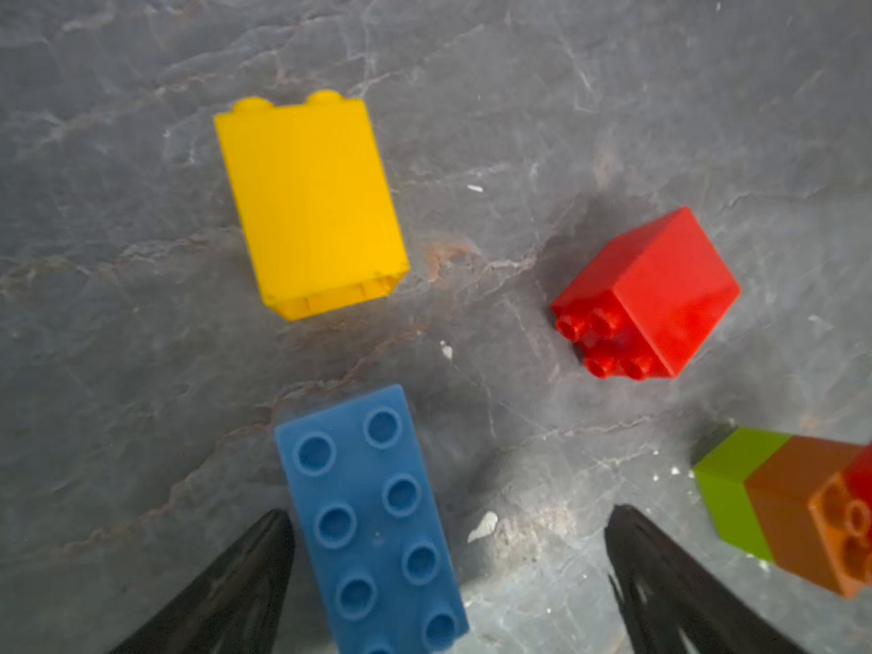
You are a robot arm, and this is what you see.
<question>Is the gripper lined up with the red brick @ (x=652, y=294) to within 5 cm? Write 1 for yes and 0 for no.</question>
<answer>0</answer>
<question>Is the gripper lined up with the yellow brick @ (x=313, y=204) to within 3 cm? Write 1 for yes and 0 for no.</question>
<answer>0</answer>
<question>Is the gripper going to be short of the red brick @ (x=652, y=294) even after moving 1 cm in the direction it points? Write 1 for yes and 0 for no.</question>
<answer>1</answer>
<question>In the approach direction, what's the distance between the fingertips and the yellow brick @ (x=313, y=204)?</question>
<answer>Still 2.2 cm.</answer>
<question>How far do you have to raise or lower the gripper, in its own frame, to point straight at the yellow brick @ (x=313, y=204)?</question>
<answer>Move 7.5 cm up.</answer>
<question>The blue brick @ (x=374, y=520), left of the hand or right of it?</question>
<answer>Looks like left.</answer>
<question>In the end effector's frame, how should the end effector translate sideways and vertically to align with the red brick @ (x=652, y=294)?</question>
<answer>Go 5.8 cm right and 4.9 cm up.</answer>
